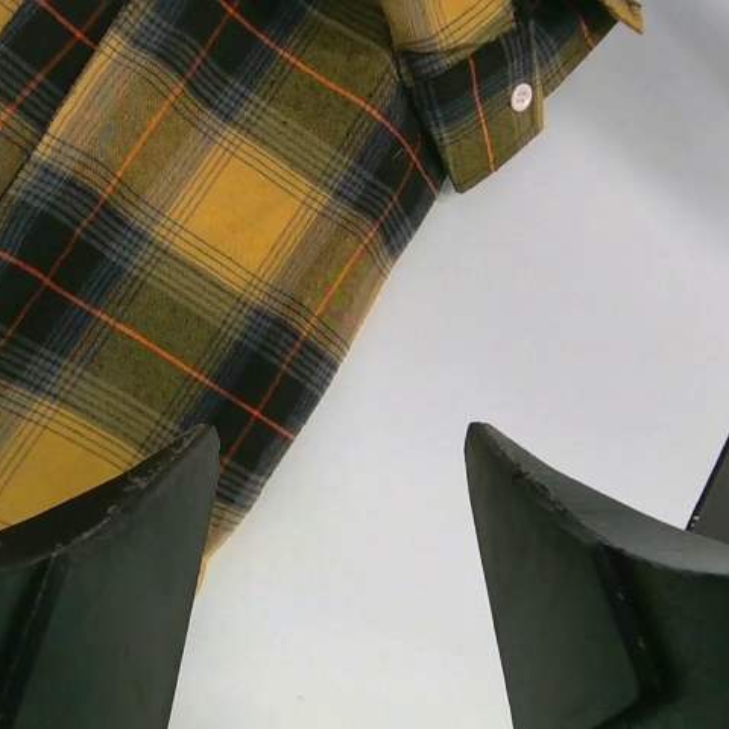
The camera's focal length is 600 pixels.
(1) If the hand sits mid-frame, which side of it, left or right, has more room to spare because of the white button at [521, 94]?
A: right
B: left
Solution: B
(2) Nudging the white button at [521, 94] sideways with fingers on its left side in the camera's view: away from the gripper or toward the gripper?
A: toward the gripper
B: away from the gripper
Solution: B
